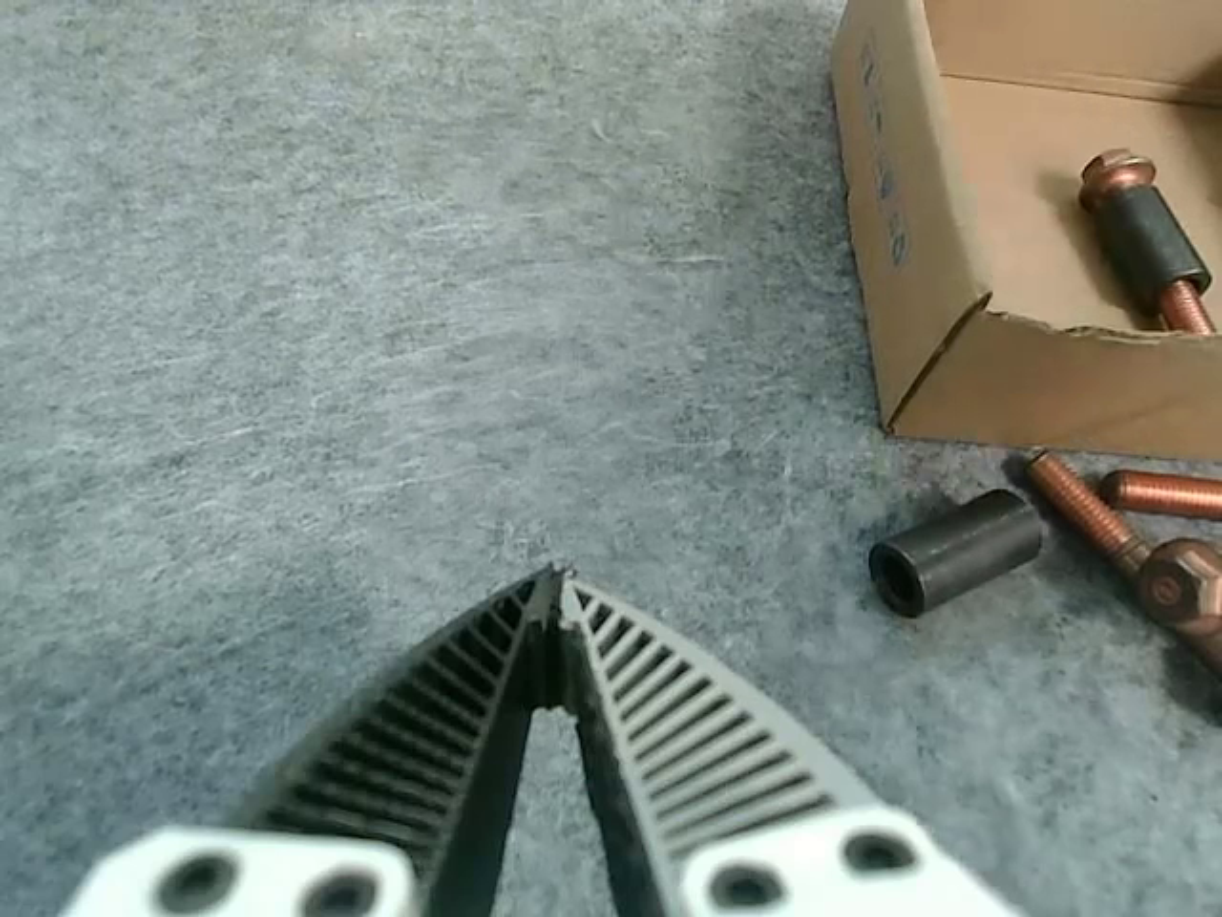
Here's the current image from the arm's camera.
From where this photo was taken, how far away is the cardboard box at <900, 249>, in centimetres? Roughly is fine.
~22 centimetres

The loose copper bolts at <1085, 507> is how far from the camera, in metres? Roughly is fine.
~0.20 metres

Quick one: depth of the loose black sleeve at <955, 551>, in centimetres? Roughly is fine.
~19 centimetres

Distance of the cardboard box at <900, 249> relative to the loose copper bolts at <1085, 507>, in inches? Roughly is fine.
~3 inches

